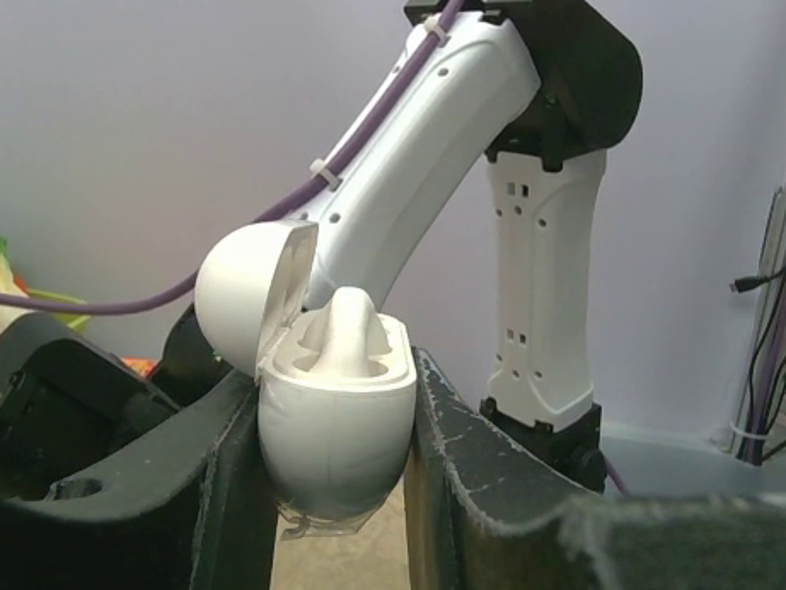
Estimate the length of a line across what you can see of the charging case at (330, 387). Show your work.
True size ≈ 5.1 cm
Endpoints: (256, 225), (383, 502)
Size in pixels = √((383 - 256)² + (502 - 225)²) = 305 px
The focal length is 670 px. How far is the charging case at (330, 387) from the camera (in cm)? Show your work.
Distance from the camera = focal length · true size / size in pixels = 670 · 5.1 / 305 = 11.2 cm
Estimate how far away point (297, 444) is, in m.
0.095
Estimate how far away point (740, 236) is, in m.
0.726
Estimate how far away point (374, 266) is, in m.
0.314
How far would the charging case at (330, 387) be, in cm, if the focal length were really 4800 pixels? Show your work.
Distance from the camera = focal length · true size / size in pixels = 4800 · 5.1 / 305 = 80.3 cm
